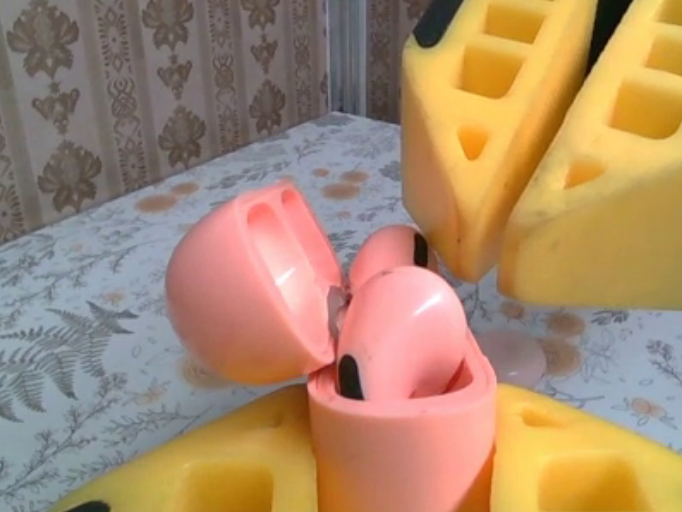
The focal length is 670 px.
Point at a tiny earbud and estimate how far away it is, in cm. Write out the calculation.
Location: (406, 325)
Edge pixels: (341, 329), (467, 338)
Size in the image = √((467 - 341)² + (338 - 329)²) = 126 px
True size ≈ 1.5 cm
Depth = focal length × true size / size in the image = 670 × 1.5 / 126 = 8.0 cm
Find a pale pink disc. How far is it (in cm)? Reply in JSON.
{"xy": [516, 356], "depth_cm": 41.6}
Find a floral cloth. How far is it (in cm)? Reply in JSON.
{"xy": [4, 377], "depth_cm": 41.7}
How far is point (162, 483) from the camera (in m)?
0.06
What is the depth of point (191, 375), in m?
0.42
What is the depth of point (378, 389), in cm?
7.0
